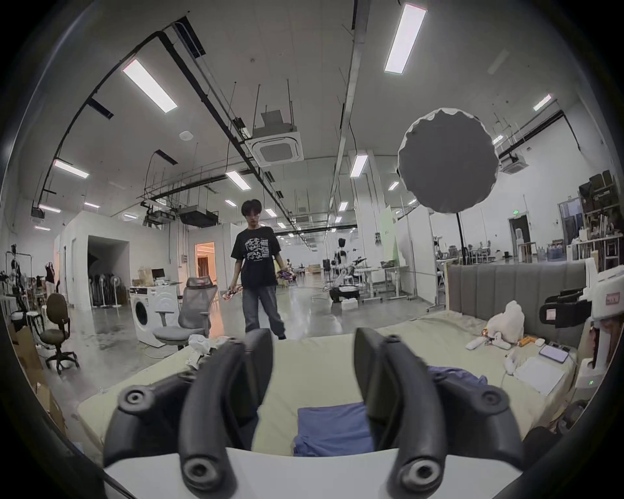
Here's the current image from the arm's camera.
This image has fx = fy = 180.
Of the two, the point at (288, 353) and the point at (405, 226), the farther is the point at (405, 226).
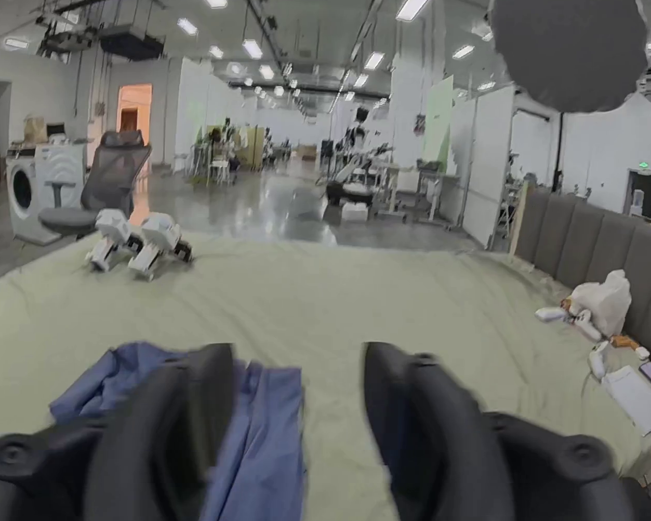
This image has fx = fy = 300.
Of the two, the point at (317, 317) and the point at (408, 65), the farther is the point at (408, 65).
